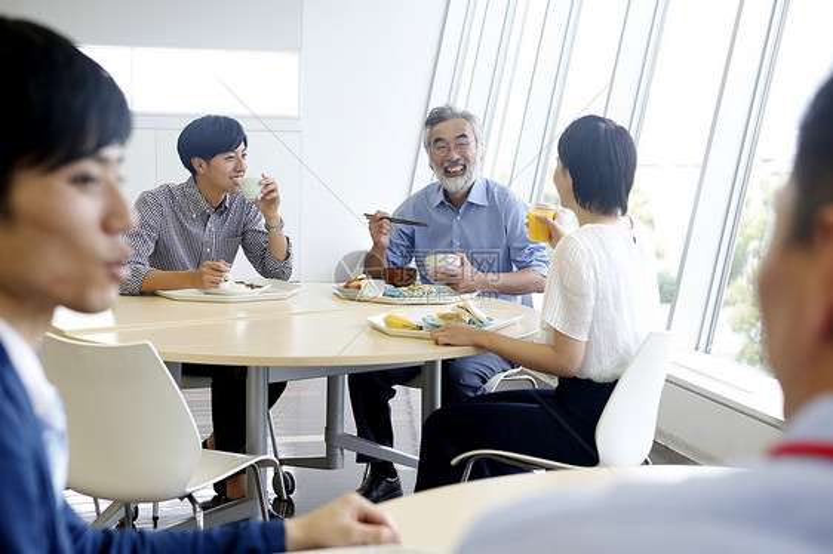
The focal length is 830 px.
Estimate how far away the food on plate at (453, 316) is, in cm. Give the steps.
Edges: (435, 317), (467, 316)
Actual size ≈ 8.2 cm
Size in the image = √((467 - 435)² + (317 - 316)²) = 32 px
Depth = focal length × actual size / size in the image = 830 × 8.2 / 32 = 212.7 cm
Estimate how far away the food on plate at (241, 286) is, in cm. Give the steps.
Edges: (219, 285), (267, 288)
Actual size ≈ 14.9 cm
Size in the image = √((267 - 219)² + (288 - 285)²) = 48 px
Depth = focal length × actual size / size in the image = 830 × 14.9 / 48 = 257.6 cm
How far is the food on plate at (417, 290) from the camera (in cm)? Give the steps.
Edges: (396, 292), (436, 289)
Actual size ≈ 12.3 cm
Size in the image = √((436 - 396)² + (292 - 289)²) = 40 px
Depth = focal length × actual size / size in the image = 830 × 12.3 / 40 = 255.2 cm
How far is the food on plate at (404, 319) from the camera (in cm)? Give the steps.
Edges: (384, 323), (422, 325)
Actual size ≈ 9.4 cm
Size in the image = √((422 - 384)² + (325 - 323)²) = 38 px
Depth = focal length × actual size / size in the image = 830 × 9.4 / 38 = 205.3 cm
